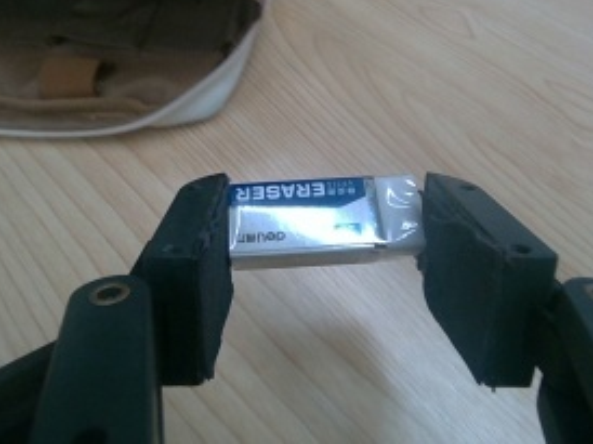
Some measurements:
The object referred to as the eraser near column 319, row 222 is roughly 0.037 m long.
